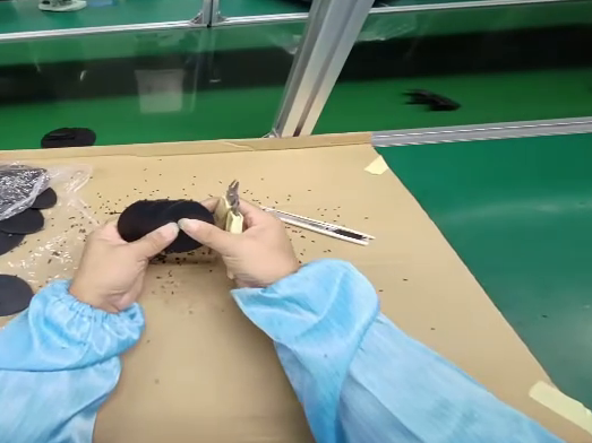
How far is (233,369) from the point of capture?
34.6cm

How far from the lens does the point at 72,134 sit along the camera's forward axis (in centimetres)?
46.3

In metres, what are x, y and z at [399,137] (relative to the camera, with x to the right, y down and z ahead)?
(0.124, -0.144, 0.519)

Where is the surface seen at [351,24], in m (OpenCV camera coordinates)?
(0.057, -0.254, 0.360)

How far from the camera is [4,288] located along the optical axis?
0.307m

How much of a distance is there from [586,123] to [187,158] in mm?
557

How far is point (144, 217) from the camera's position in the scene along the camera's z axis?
0.978 feet

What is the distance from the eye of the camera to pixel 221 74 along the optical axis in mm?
1457

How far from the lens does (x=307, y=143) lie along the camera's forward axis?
0.522 meters

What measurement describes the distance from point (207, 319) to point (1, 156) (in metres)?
0.382

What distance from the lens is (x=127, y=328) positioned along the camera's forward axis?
0.284 metres

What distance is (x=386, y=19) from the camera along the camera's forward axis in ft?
3.885

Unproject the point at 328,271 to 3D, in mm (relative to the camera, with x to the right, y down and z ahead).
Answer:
(20, 49, 314)

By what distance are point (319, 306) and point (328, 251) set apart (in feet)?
0.462

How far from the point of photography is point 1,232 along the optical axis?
0.336 m
